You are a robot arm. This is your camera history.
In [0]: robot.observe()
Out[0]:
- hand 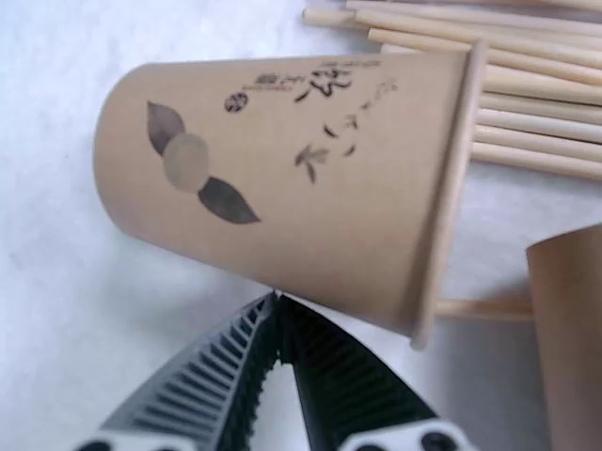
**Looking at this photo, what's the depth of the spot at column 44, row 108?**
about 5.8 inches

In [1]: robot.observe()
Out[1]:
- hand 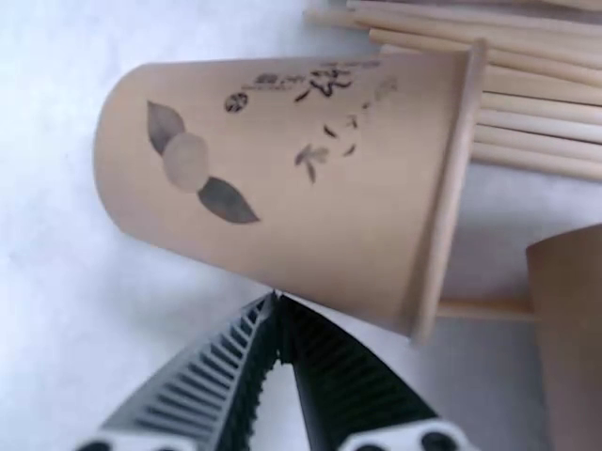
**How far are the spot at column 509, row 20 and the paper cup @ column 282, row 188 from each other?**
about 4.0 inches

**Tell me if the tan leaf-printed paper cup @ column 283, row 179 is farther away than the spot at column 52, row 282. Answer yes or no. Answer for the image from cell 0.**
no

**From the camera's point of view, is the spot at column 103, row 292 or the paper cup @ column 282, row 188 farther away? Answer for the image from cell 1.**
the spot at column 103, row 292

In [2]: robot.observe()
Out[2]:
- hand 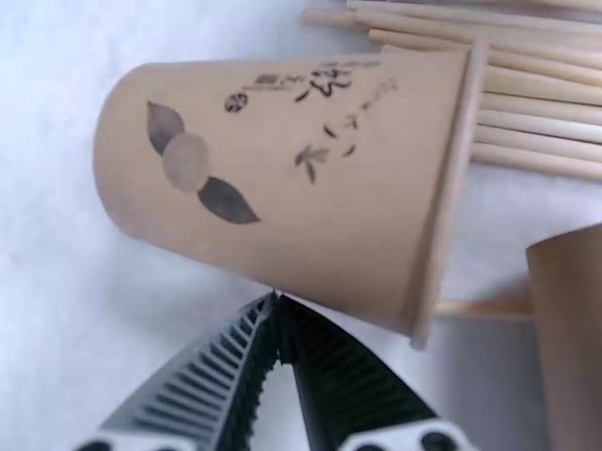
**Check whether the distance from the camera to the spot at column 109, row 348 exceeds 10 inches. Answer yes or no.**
no

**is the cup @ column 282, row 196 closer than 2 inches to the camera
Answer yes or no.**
no

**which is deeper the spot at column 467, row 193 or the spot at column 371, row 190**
the spot at column 467, row 193

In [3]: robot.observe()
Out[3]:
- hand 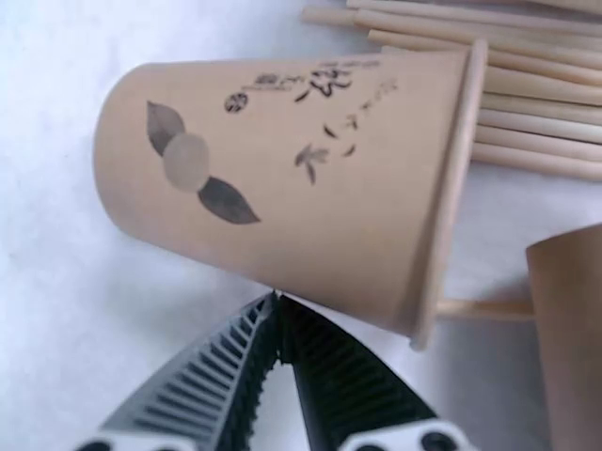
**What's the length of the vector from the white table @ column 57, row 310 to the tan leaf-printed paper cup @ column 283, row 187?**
about 3.8 inches

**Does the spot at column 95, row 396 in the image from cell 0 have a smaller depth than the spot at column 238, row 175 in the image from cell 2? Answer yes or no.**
no

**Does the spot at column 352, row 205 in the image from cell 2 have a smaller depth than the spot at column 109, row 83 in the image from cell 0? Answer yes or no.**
yes

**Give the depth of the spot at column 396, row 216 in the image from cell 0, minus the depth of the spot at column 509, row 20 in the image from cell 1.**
-2.2 inches

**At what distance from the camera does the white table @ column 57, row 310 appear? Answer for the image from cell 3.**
about 5.6 inches

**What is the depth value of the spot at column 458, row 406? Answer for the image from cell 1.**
about 5.1 inches

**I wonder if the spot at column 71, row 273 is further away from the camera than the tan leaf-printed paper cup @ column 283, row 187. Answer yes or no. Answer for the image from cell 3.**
yes

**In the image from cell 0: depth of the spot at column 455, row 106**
about 3.1 inches

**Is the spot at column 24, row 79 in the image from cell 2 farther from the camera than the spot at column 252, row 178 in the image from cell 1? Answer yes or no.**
yes

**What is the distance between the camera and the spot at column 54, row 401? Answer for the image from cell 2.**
about 5.5 inches

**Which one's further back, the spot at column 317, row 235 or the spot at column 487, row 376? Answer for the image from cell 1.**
the spot at column 487, row 376

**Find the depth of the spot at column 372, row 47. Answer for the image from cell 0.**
about 5.5 inches

